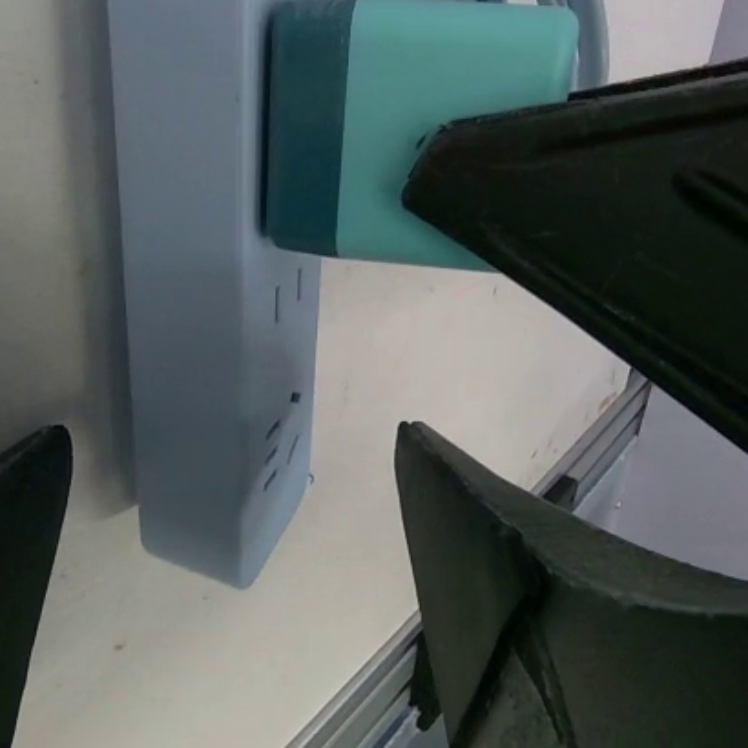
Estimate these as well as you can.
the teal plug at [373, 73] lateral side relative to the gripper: Right.
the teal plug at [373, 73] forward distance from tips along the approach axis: 1.7 centimeters.
